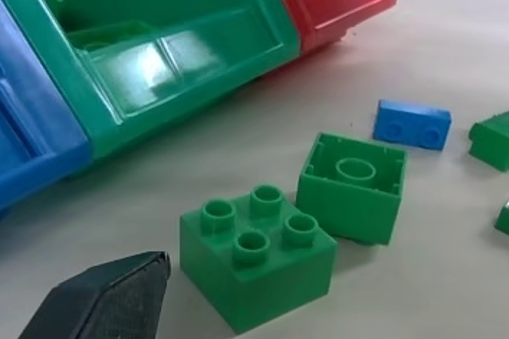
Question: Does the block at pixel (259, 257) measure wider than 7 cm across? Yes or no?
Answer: No

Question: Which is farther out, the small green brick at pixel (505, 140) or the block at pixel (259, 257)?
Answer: The small green brick

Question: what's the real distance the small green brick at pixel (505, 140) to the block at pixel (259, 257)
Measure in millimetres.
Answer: 142 mm

